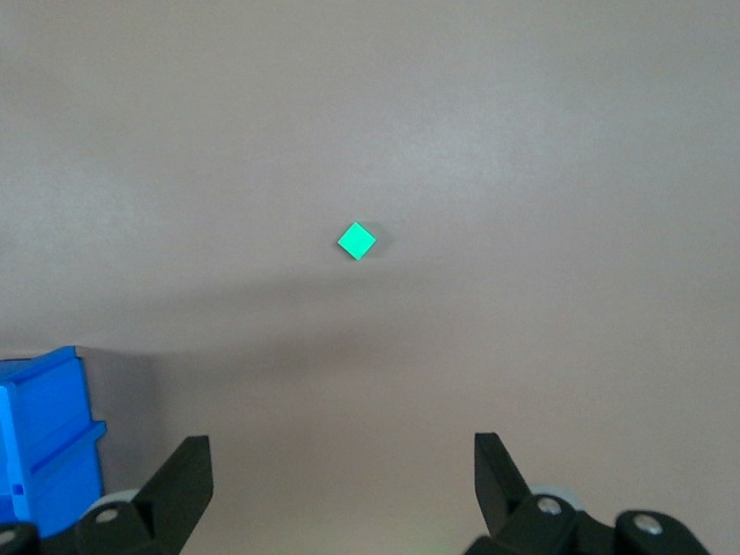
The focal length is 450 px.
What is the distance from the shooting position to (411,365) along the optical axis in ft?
2.037

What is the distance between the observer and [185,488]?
129 millimetres

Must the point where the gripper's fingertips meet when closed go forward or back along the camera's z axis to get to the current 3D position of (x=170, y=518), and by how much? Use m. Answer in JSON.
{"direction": "back", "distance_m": 0.045}

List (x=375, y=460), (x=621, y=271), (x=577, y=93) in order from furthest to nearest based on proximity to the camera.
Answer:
(x=375, y=460)
(x=621, y=271)
(x=577, y=93)

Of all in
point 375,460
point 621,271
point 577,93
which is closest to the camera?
point 577,93

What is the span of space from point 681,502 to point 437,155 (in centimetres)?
60.8

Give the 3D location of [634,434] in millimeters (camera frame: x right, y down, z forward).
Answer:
(369, 219, 627)

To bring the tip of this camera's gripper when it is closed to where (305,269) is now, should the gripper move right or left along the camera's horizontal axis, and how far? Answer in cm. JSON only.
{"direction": "left", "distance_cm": 7.9}

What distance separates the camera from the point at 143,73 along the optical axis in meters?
0.566

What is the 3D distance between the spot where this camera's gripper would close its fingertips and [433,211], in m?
0.454

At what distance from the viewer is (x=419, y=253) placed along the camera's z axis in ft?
1.949

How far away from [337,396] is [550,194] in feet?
1.298

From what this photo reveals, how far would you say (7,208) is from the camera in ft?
1.976

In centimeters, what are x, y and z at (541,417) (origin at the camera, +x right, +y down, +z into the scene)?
(23.8, 19.5, 62.7)

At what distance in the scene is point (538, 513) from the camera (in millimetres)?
101

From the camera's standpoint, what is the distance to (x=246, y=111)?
57.0cm

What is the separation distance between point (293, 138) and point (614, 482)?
2.162 feet

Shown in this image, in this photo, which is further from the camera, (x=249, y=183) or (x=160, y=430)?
(x=160, y=430)

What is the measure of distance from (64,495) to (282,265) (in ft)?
1.347

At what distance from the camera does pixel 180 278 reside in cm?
61.1

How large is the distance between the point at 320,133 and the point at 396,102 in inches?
4.04

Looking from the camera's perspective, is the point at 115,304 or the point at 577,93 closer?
the point at 577,93

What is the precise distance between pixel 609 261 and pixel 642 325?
100 millimetres

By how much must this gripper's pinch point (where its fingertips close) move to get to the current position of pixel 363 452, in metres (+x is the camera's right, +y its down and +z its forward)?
(-0.003, 0.191, 0.482)

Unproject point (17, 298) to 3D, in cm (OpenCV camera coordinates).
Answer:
(-50.0, 2.8, 62.4)

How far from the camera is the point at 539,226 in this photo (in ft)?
1.909

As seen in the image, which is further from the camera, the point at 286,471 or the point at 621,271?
the point at 286,471
